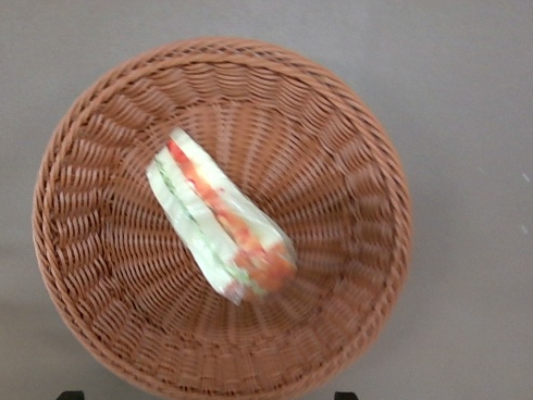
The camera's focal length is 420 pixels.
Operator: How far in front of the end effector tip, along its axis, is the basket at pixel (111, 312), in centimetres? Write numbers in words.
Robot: Twenty-one centimetres.
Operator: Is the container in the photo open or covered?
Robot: It is open at the top, with nothing covering it.
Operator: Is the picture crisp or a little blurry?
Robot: It is a little blurry, with soft detail overall.
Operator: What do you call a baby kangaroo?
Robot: A joey
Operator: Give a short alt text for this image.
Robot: Wrapped sandwich in a round wicker basket
